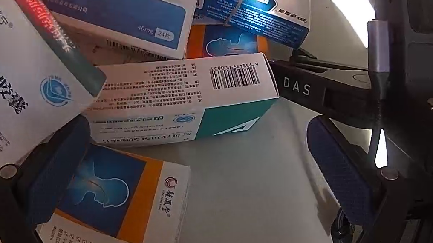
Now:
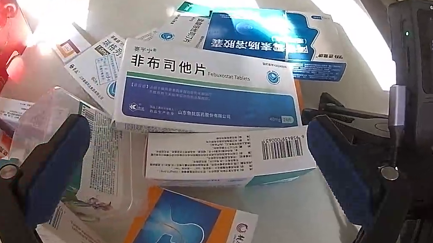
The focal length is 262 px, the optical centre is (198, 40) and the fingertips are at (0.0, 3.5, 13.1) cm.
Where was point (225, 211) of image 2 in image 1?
[151, 163]
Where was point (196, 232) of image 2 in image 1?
[120, 188]
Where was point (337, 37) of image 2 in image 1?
[307, 0]
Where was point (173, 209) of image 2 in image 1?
[96, 163]
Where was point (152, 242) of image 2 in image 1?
[76, 201]
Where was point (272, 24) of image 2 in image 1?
out of view
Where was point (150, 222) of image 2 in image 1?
[76, 179]
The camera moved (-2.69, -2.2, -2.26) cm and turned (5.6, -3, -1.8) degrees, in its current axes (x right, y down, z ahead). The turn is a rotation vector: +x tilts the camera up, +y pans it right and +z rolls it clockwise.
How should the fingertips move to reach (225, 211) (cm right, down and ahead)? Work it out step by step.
In image 1: (151, 163)
Lens distortion: too large to triangulate
Estimated depth ≈ 14.7 cm
Right of the camera ≈ 1.8 cm
Down from the camera ≈ 11.5 cm
From the fingertips = (right, down, depth) - fingertips = (1.8, 11.5, 14.7) - (0.0, 3.5, 13.1) = (1.8, 8.0, 1.6) cm
Is that point where the fingertips would close? no
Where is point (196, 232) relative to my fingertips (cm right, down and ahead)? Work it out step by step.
In image 1: (120, 188)
Lens distortion: too large to triangulate
Estimated depth ≈ 13.7 cm
Right of the camera ≈ -0.1 cm
Down from the camera ≈ 12.5 cm
From the fingertips = (right, down, depth) - fingertips = (-0.1, 12.5, 13.7) - (0.0, 3.5, 13.1) = (-0.1, 9.0, 0.6) cm
Is that point where the fingertips would close? no
